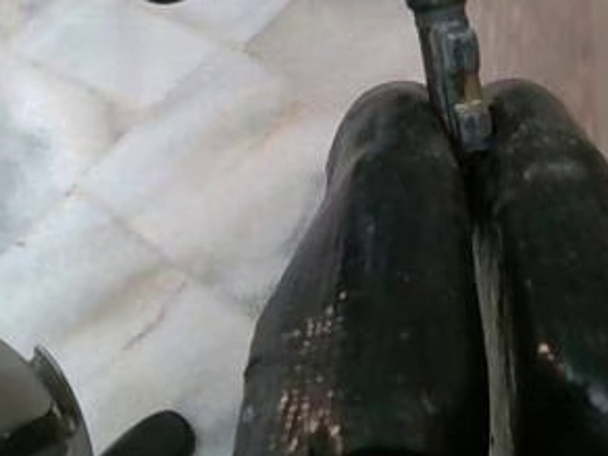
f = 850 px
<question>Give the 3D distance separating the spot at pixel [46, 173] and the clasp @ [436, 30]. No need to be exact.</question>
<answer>104 cm</answer>
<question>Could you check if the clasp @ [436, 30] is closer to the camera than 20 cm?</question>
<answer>yes</answer>
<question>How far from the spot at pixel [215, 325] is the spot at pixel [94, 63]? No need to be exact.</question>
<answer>42 cm</answer>
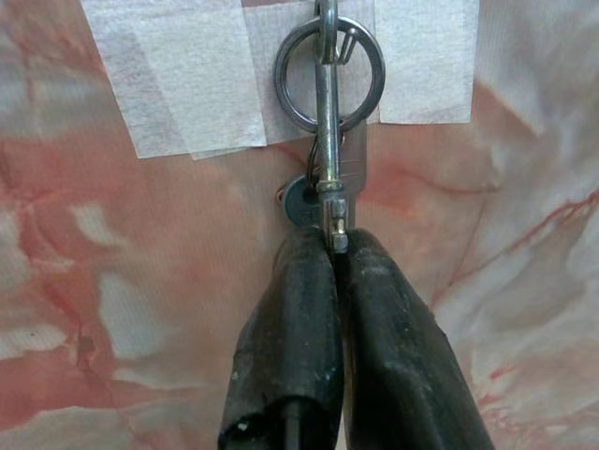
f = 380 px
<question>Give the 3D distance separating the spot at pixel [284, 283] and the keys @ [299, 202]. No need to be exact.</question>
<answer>5 cm</answer>
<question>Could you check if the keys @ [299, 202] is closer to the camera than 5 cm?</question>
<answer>no</answer>
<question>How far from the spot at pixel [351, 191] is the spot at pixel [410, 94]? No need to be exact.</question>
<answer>3 cm</answer>
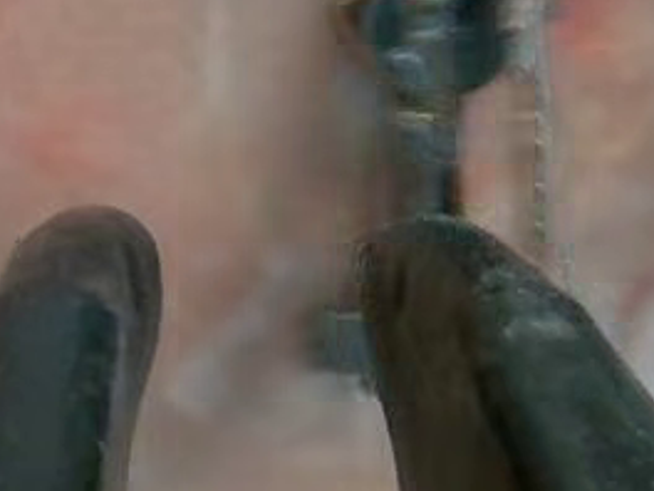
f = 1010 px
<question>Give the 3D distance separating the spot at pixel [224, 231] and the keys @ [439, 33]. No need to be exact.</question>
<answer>4 cm</answer>
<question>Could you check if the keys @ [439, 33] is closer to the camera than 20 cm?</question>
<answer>yes</answer>
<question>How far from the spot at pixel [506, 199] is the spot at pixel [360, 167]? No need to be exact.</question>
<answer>3 cm</answer>
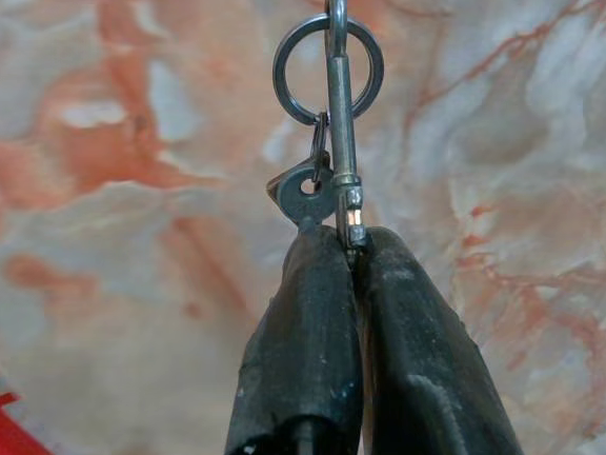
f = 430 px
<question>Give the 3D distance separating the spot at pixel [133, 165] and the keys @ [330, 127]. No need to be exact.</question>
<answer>13 cm</answer>
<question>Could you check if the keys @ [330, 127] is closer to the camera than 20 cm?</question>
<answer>yes</answer>
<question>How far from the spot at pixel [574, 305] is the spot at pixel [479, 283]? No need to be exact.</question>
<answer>15 cm</answer>
